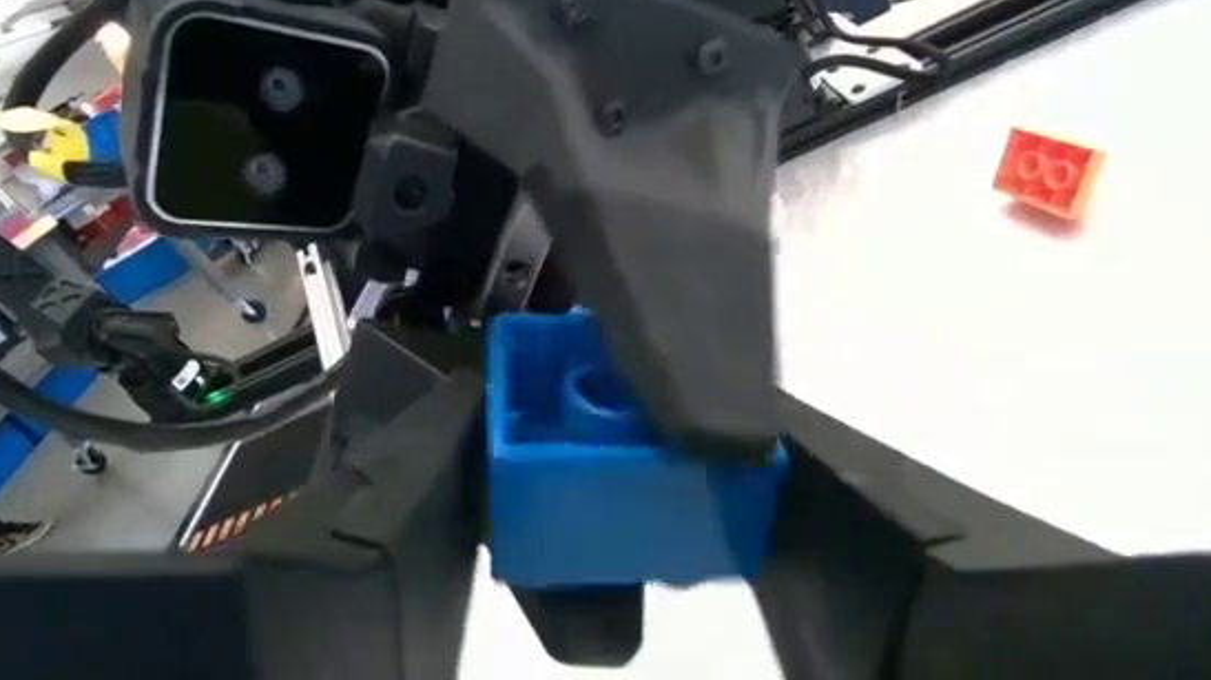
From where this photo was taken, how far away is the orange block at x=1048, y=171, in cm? 33.5 cm
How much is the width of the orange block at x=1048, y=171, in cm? 3.2 cm
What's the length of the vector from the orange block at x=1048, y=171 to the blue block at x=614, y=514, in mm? 354 mm
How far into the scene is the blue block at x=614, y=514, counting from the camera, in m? 0.082 m
